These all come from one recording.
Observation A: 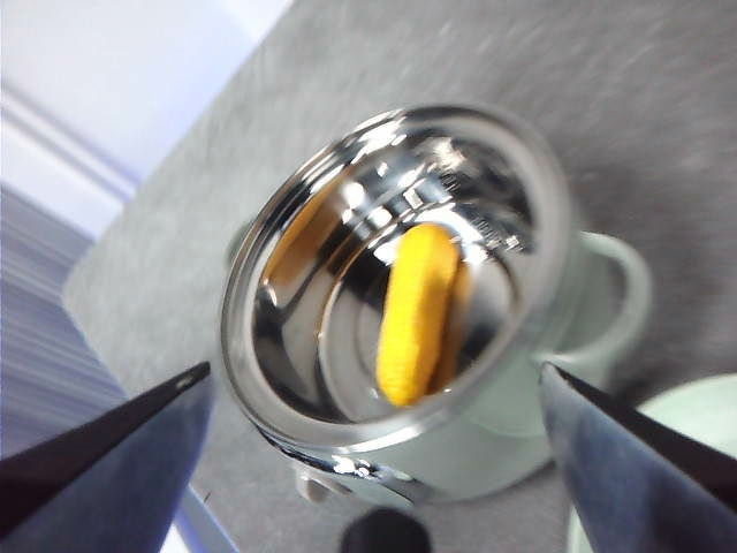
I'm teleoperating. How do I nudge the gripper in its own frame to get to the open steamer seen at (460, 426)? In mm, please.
Right 39 millimetres, down 81 millimetres and forward 85 millimetres

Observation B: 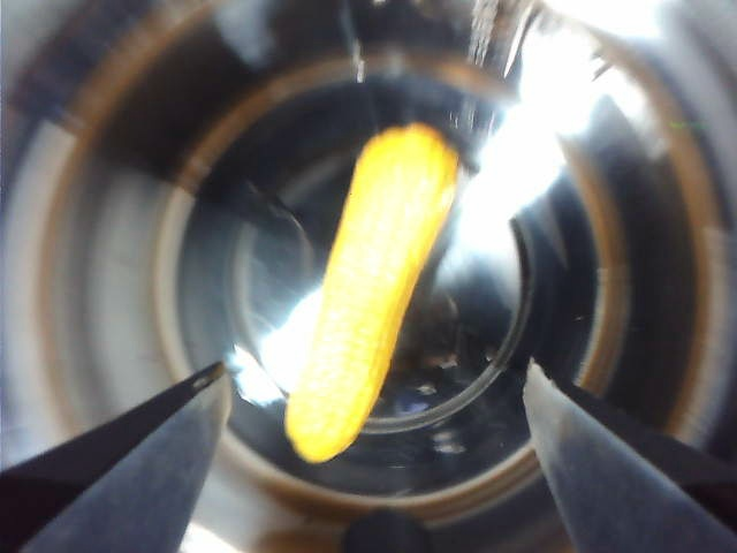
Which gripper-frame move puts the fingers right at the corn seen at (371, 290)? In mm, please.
Left 2 millimetres, up 2 millimetres and forward 53 millimetres

